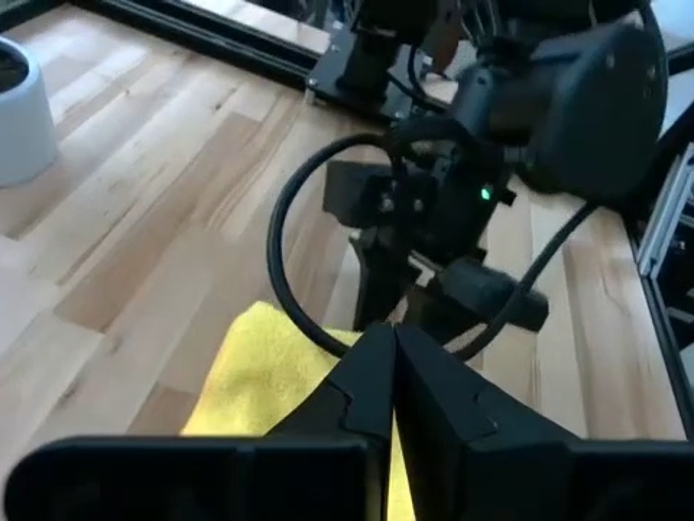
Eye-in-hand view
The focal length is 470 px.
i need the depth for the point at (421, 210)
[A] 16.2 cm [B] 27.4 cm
B
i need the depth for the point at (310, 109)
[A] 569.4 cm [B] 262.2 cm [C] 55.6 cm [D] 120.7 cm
C
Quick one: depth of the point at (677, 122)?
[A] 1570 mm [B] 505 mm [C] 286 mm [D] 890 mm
B
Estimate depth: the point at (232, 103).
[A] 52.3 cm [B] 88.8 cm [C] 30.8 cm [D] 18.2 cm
A
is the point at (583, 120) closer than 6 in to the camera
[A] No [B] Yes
A
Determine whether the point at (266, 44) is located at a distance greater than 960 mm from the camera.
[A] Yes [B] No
B
